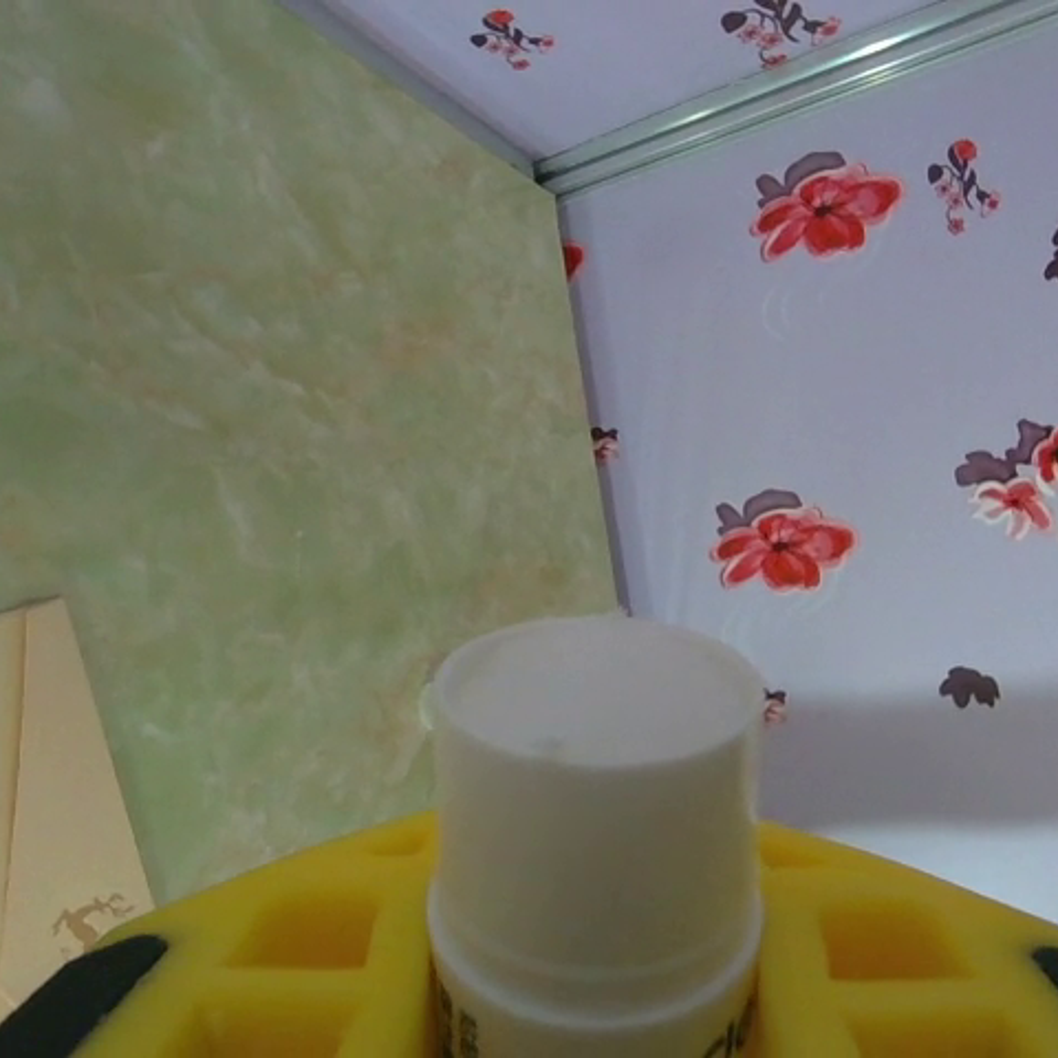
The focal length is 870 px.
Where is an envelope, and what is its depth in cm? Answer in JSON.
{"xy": [14, 865], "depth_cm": 27.6}
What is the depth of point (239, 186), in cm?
41.9
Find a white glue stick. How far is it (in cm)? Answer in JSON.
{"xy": [596, 882], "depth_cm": 5.5}
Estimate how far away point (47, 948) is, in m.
0.280
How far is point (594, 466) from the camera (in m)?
0.740
